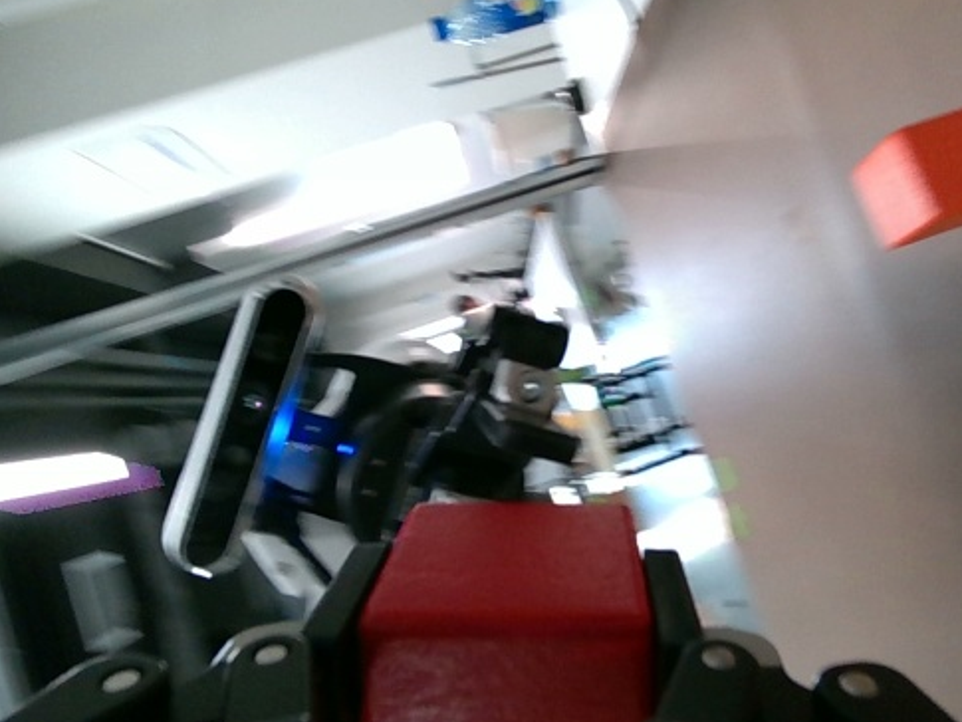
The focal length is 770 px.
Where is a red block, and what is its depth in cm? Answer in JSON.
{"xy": [508, 615], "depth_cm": 12.6}
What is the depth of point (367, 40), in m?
2.48
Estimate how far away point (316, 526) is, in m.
0.27
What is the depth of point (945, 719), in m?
0.10
